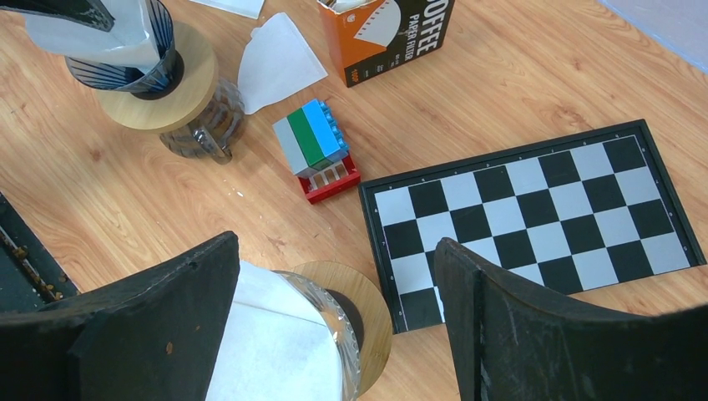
- Which of the surface at (467, 363) and the surface at (36, 271) is the camera farther from? Reply in plain English.
- Given the surface at (467, 363) and the surface at (36, 271), the farther one from the lens is the surface at (36, 271).
- What distance separates the surface at (523, 104) from the camera? Reply in plain English.
- The estimated depth of the surface at (523, 104) from the camera is 0.433 meters.
- Depth to the surface at (221, 200), please. Reply in plain English.
- Along the camera's viewing axis, the surface at (221, 200) is 0.430 meters out.
- What is the distance between the camera and the surface at (585, 58)? Reply in plain English.
- From the look of it, the surface at (585, 58) is 0.441 meters from the camera.
